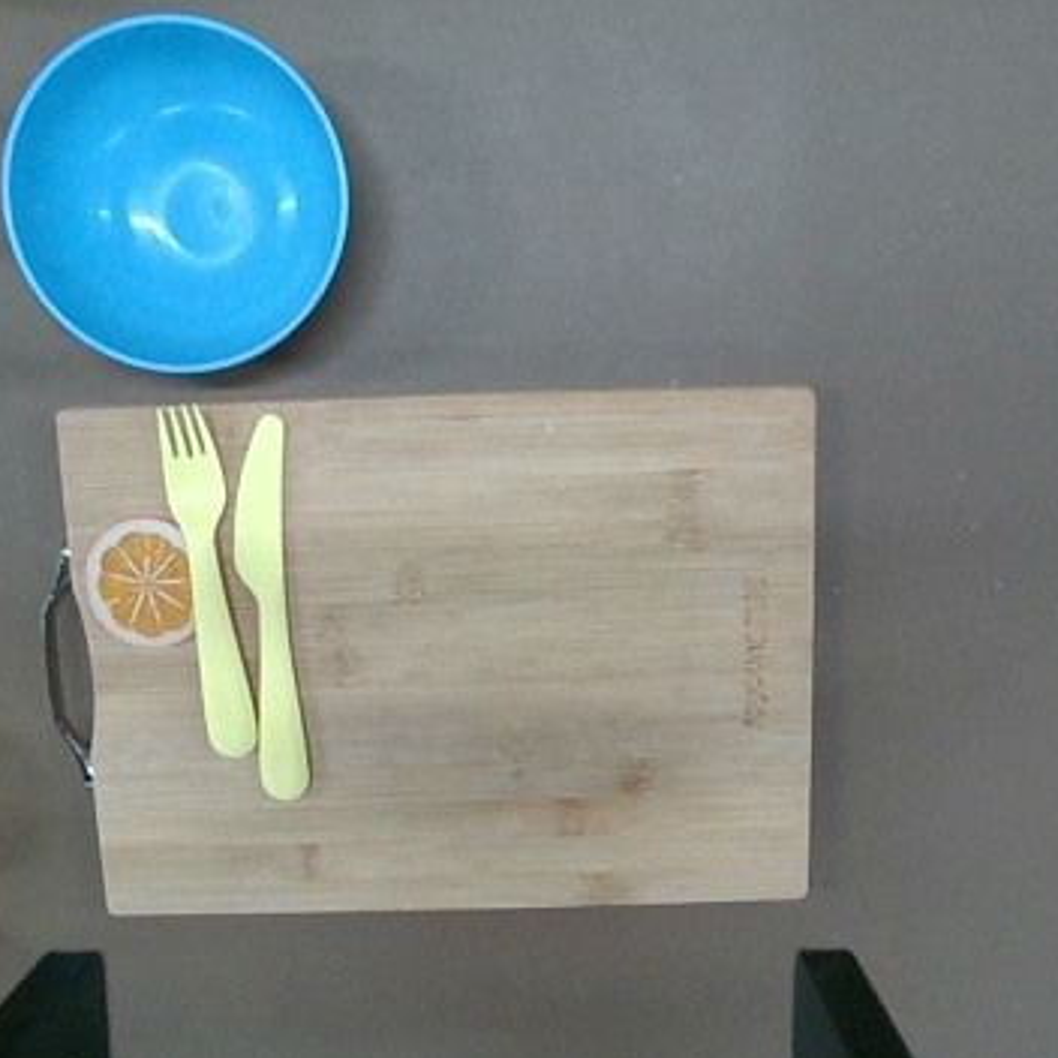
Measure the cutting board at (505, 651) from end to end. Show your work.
True span ≈ 32.4 cm
Endpoints: (90, 663), (811, 643)
Apparent span = √((811 − 90)² + (663 − 643)²) = 721 px
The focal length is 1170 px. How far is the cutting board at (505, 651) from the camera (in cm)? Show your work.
Depth = focal length × true span / apparent span = 1170 × 32.4 / 721 = 52.6 cm
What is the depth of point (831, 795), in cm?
54.6
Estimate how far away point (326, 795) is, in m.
0.535
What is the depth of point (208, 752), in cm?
53.0
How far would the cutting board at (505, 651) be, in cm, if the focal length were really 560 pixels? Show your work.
Depth = focal length × true span / apparent span = 560 × 32.4 / 721 = 25.2 cm
